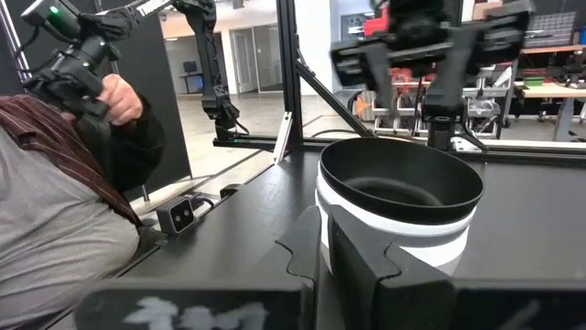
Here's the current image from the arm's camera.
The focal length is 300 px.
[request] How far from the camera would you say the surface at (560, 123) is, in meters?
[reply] 2.194 m
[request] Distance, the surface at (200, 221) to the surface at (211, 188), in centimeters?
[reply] 233.1 cm
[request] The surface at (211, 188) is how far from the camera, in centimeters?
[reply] 273.2 cm
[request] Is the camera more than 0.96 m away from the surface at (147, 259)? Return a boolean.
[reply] false
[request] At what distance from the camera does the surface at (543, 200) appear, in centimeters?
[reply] 46.3 cm
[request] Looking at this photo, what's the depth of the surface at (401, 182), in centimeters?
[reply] 36.0 cm
